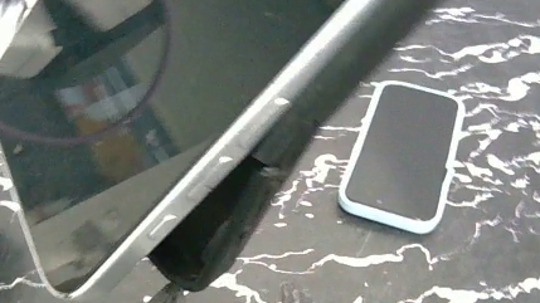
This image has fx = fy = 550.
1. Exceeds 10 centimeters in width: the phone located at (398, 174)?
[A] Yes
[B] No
B
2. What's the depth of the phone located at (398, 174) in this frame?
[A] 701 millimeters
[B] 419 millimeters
B
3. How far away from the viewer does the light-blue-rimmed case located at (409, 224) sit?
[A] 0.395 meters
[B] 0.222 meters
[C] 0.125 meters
A
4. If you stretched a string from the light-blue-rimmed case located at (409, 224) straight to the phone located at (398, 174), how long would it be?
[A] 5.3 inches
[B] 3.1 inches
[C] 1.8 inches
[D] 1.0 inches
C
